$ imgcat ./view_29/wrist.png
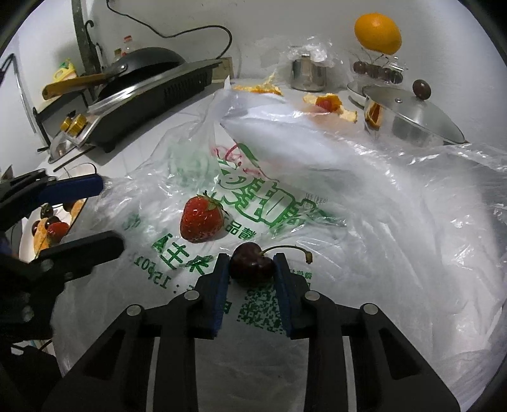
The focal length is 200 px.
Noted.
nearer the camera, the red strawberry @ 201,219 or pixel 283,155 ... pixel 283,155
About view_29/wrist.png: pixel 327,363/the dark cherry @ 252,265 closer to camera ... pixel 327,363
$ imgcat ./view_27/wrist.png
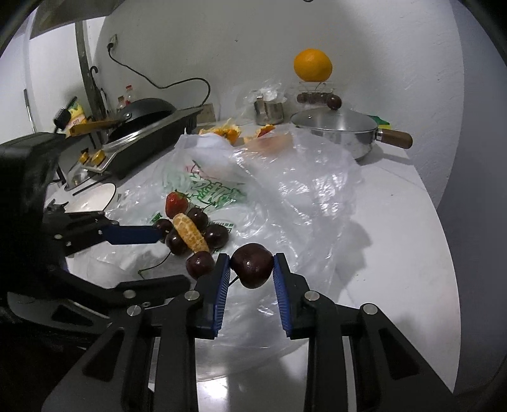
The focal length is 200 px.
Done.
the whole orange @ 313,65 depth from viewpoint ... 340 mm
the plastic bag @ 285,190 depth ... 166 mm
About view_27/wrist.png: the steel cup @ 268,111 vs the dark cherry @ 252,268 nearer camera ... the dark cherry
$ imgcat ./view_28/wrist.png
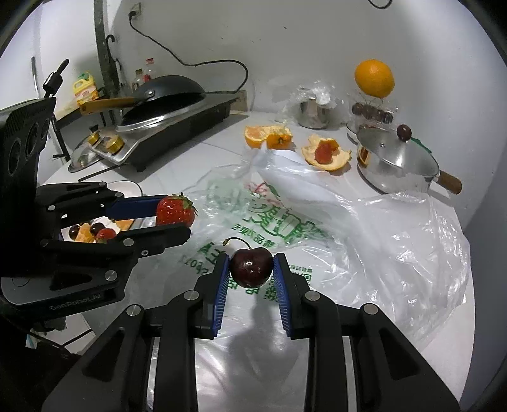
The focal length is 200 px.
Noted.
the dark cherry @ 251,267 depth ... 112 mm
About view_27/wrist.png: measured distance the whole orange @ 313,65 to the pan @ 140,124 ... 510 mm
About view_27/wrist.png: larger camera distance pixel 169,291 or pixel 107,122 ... pixel 107,122
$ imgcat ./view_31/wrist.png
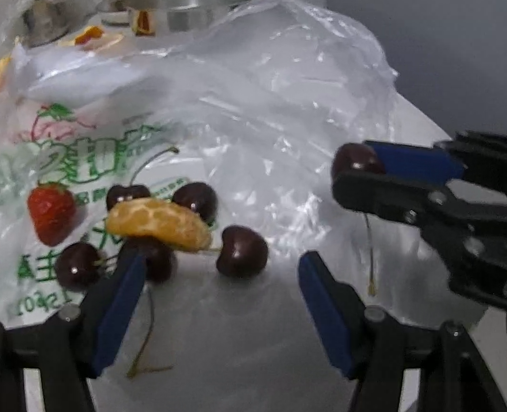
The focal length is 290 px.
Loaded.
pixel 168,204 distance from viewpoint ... 138 mm
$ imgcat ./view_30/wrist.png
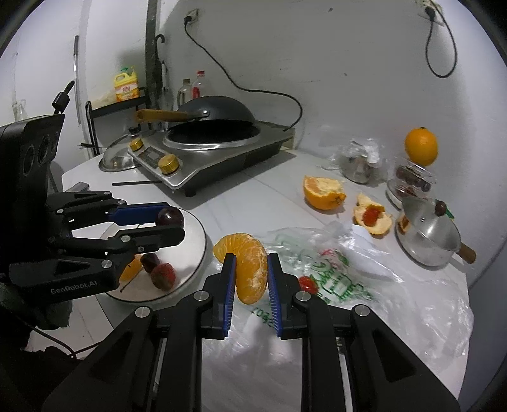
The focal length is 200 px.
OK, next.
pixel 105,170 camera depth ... 513 mm
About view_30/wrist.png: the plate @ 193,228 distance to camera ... 289 mm
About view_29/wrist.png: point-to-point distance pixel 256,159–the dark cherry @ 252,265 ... 66 mm
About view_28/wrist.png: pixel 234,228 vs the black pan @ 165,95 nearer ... pixel 234,228
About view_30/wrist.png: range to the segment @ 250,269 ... 111 mm
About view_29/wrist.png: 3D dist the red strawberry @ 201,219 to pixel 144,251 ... 66 mm
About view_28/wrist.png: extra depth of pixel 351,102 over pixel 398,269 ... 253 mm
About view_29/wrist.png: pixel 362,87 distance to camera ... 288 mm
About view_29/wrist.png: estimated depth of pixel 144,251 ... 148 mm
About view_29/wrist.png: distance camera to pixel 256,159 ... 123 mm
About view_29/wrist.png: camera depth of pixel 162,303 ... 119 mm
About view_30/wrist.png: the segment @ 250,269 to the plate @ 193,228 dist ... 199 mm
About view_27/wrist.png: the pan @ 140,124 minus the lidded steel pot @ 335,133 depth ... 231 mm
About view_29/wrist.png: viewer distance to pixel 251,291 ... 122 mm
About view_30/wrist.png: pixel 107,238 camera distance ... 252 mm
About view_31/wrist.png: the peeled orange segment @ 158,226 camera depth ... 131 mm
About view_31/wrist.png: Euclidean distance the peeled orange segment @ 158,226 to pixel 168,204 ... 13 mm
